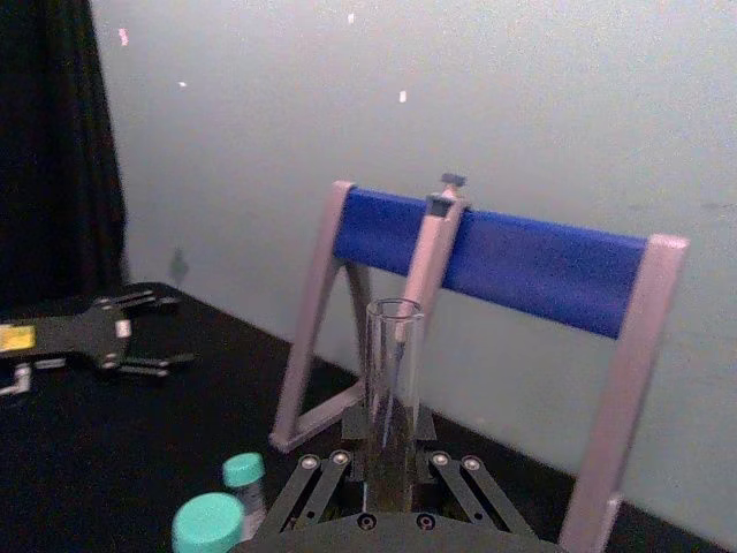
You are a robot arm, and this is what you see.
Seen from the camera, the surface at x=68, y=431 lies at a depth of 47 cm.
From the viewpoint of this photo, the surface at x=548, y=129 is 41 cm away.
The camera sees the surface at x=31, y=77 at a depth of 83 cm.
